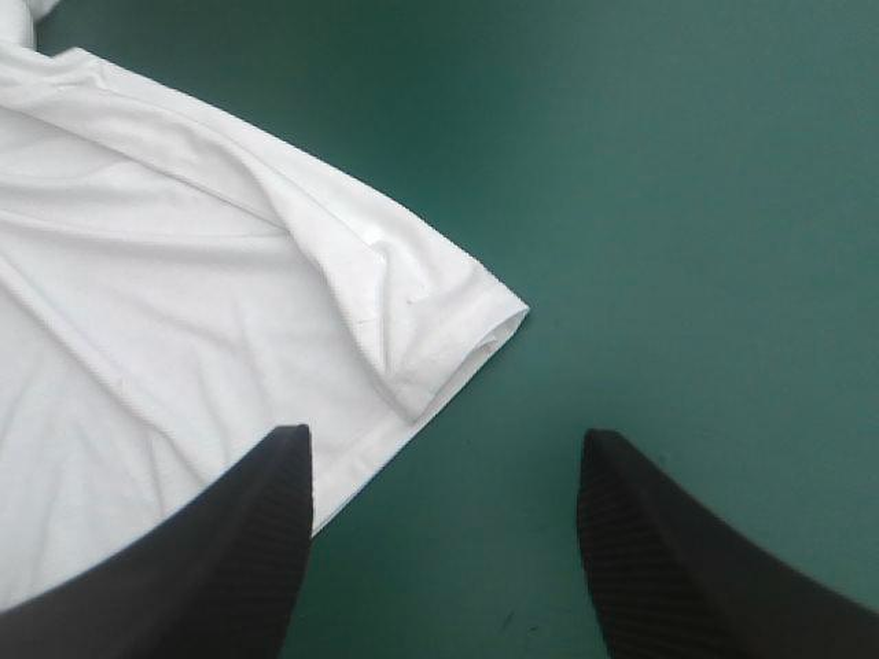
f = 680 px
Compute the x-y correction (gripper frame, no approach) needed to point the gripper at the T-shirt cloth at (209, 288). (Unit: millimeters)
It's 142 mm to the left and 69 mm down.
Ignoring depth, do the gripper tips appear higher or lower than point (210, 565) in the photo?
The gripper tips are higher in the photo.
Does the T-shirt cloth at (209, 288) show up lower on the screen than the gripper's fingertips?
No.
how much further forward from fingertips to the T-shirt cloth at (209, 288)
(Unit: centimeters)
The T-shirt cloth at (209, 288): 28.9 cm.
